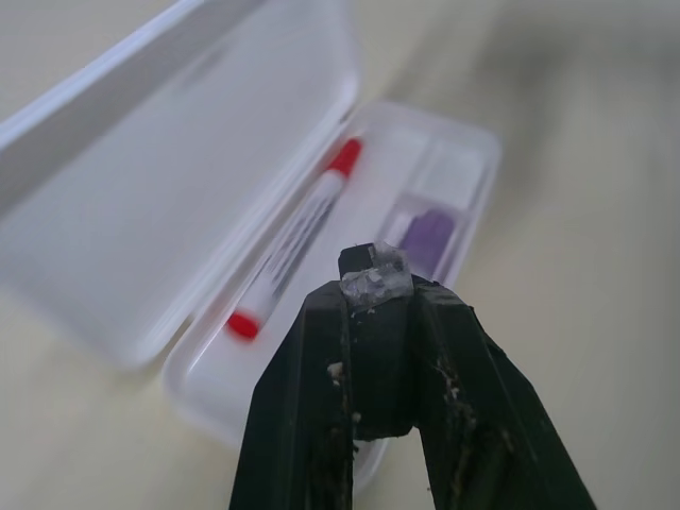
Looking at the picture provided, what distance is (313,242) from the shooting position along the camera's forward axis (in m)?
0.212

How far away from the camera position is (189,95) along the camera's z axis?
0.156m

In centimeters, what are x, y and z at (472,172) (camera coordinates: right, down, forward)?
(7.5, -4.7, 24.0)

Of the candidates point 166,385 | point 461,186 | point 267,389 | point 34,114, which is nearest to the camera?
point 267,389

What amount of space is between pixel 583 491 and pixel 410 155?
0.212 m

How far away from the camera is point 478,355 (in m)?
0.068

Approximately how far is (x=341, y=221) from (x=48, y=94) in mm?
138

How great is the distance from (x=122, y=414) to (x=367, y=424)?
5.34 inches

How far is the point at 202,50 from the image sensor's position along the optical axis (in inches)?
6.10

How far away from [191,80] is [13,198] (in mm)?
73

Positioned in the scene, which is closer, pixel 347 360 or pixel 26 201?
pixel 347 360

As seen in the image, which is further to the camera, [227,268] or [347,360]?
[227,268]

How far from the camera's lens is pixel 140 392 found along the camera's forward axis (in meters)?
0.176

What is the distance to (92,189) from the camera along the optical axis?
0.437ft

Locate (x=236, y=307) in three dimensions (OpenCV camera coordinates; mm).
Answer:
(-45, 23, 181)

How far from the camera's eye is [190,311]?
178 millimetres

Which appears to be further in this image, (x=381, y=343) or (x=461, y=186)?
(x=461, y=186)

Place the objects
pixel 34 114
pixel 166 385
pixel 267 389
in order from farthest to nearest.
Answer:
pixel 166 385 → pixel 34 114 → pixel 267 389

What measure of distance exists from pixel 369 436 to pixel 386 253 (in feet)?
0.122

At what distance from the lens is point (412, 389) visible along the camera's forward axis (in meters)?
0.082

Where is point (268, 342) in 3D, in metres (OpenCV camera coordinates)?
(-0.032, 0.038, 0.184)

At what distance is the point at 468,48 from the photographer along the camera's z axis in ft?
1.009

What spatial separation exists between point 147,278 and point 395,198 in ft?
0.433
